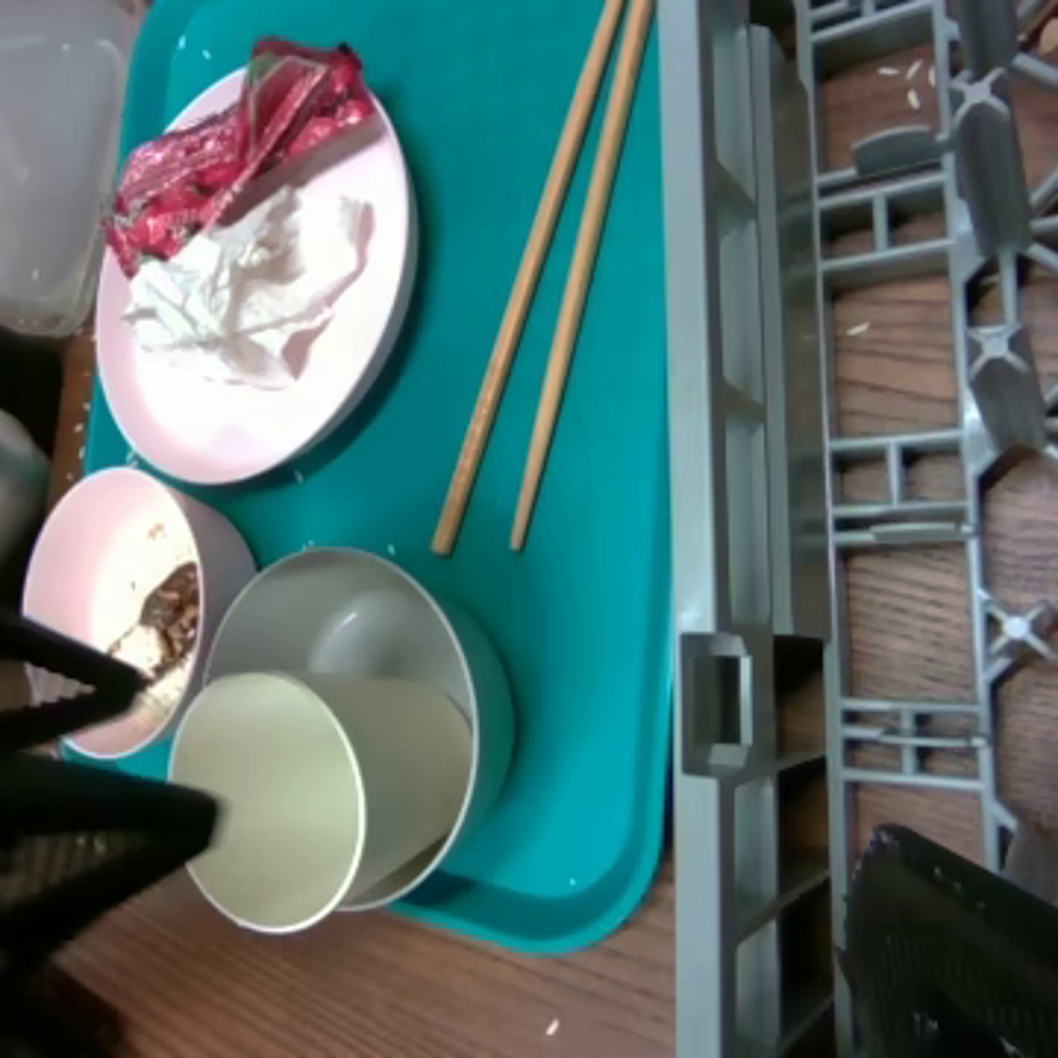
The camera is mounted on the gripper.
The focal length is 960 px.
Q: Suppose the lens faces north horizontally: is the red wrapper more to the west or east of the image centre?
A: west
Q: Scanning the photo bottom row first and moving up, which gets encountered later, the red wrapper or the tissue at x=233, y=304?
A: the red wrapper
